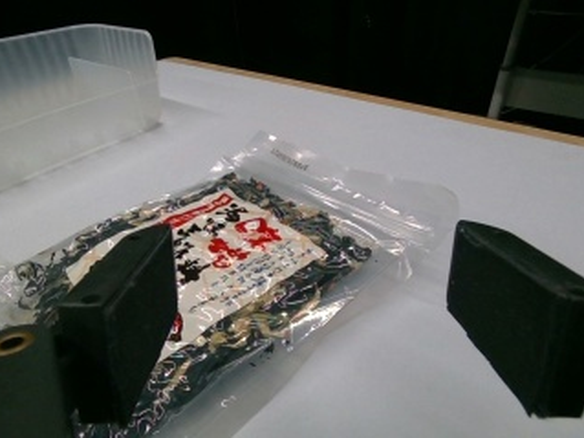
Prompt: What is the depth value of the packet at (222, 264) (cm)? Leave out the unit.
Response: 21.8

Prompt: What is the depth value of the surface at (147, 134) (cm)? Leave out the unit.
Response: 41.1

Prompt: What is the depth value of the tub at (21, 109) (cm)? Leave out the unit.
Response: 42.6

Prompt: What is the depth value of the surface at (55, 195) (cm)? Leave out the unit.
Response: 32.1

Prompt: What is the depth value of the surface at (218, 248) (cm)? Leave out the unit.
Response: 22.9

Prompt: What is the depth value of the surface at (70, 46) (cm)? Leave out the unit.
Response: 44.4

